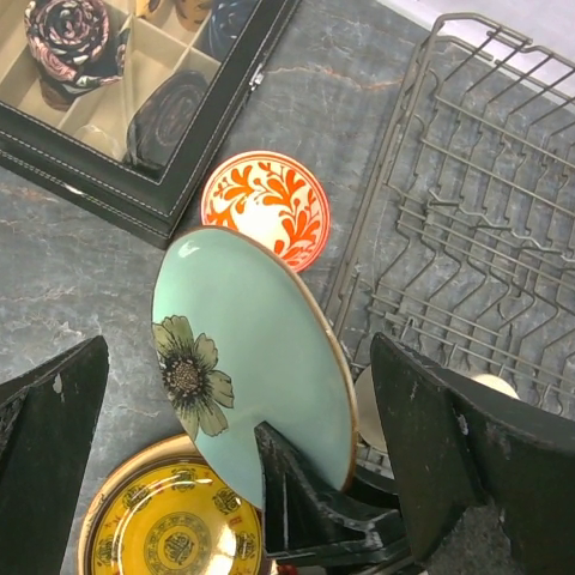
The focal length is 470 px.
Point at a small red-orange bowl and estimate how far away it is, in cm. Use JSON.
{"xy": [259, 194], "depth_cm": 44.5}
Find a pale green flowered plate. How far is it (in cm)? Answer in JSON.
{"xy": [249, 352], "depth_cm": 29.6}
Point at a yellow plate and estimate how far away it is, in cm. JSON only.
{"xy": [163, 515], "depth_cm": 38.6}
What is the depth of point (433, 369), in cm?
11.1
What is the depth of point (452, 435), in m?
0.091
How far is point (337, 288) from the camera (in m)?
0.468
